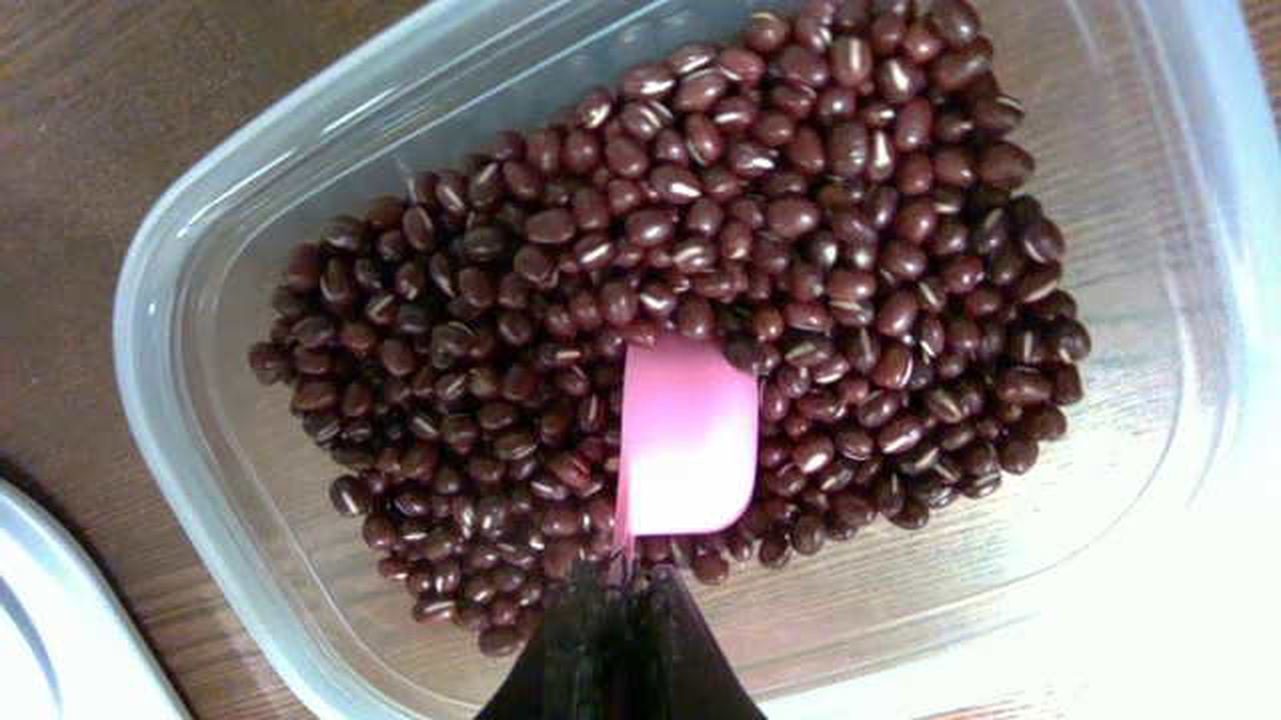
Q1. Determine the length of the pink scoop at 687,459.
[a] 57mm
[b] 32mm
A1. b

Q2. 12mm of clearance, enough for the pink scoop at 687,459?
[a] Yes
[b] No
A2. b

Q3. What's the distance to the pink scoop at 687,459 from the camera position?
[a] 235mm
[b] 107mm
[c] 22mm
[d] 49mm
A3. b

